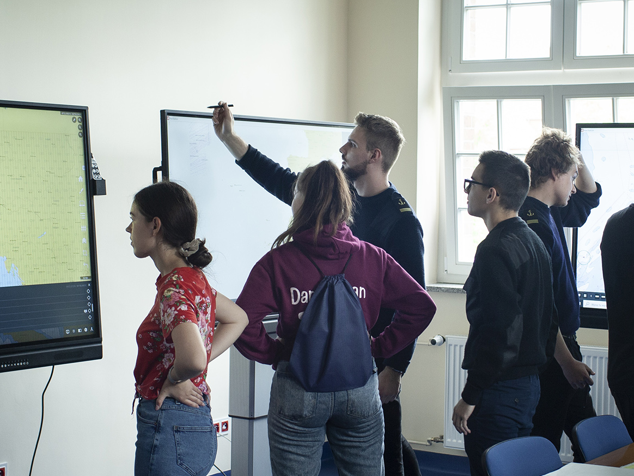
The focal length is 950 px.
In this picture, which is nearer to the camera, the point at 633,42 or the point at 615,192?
the point at 615,192

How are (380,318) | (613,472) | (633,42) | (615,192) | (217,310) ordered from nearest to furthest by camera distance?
1. (613,472)
2. (217,310)
3. (380,318)
4. (615,192)
5. (633,42)

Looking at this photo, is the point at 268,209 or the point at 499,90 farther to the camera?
the point at 499,90

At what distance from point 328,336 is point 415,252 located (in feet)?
2.70

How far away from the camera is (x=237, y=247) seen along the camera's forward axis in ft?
13.1

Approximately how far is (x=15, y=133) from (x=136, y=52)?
3.93 ft

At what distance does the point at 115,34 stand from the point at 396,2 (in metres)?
1.82

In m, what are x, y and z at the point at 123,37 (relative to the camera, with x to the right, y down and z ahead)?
(-0.86, -0.90, 4.24)

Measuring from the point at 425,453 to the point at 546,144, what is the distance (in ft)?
7.95

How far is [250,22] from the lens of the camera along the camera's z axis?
4867 mm

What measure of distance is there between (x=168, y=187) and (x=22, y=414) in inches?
68.1

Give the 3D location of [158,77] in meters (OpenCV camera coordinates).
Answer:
(-0.73, -0.74, 4.39)

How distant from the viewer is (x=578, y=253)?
4.13 m

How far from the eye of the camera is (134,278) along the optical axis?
171 inches

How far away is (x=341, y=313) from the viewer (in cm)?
276

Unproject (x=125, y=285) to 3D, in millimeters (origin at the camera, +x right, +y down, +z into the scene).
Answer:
(-866, 213, 4310)

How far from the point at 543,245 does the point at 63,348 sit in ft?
5.40

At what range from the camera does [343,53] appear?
5.53 m

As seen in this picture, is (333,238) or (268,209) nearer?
(333,238)

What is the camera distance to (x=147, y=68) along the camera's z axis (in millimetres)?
4345

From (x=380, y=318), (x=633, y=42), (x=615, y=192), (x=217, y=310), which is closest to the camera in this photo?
(x=217, y=310)

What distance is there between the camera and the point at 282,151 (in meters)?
4.13

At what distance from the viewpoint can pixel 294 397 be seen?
107 inches
